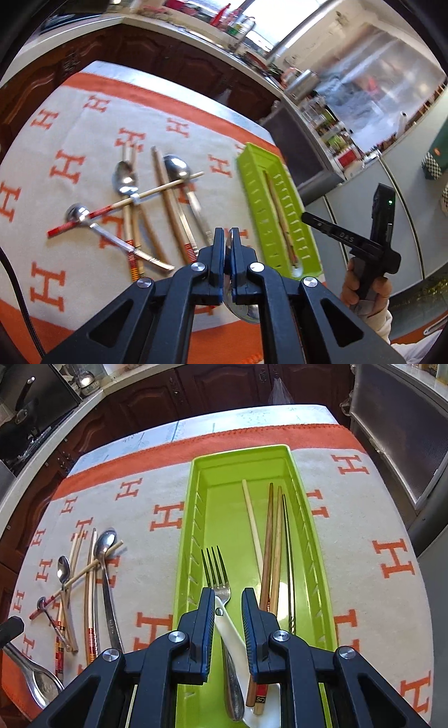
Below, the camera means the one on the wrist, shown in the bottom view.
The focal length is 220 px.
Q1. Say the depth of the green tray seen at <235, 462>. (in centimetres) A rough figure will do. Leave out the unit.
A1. 25

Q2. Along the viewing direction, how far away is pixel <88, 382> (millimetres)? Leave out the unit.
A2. 686

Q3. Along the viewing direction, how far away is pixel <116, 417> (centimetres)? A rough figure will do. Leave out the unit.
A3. 80

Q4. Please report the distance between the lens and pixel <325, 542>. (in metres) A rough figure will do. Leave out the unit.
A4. 0.21

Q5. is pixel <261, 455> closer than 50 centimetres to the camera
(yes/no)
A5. yes

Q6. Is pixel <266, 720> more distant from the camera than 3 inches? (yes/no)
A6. yes

